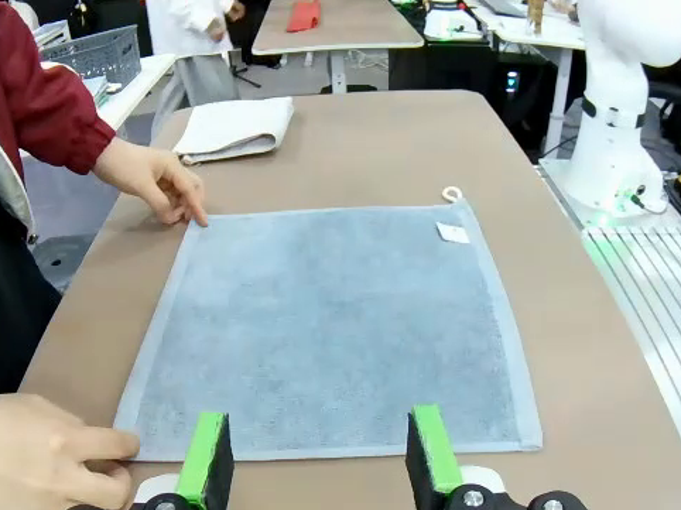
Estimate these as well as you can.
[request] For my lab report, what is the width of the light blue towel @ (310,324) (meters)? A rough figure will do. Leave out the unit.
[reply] 0.35
